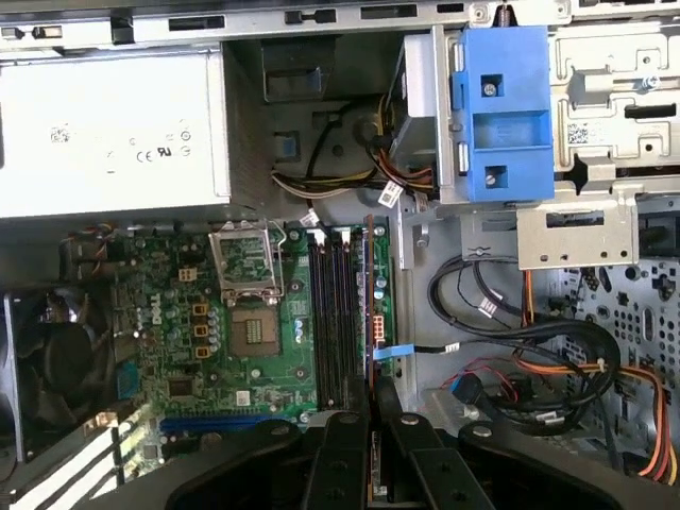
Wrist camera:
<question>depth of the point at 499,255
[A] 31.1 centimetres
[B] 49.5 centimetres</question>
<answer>A</answer>
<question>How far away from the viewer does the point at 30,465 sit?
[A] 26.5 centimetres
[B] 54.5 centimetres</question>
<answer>A</answer>
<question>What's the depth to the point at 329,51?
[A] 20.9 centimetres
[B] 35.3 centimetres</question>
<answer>A</answer>
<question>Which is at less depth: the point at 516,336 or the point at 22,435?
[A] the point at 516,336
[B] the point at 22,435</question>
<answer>B</answer>
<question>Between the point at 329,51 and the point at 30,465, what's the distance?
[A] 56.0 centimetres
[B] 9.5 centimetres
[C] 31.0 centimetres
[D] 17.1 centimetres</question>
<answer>C</answer>
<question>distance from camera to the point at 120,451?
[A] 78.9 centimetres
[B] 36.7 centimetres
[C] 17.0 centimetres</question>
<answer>B</answer>
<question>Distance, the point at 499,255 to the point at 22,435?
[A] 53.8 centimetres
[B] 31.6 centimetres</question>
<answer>B</answer>
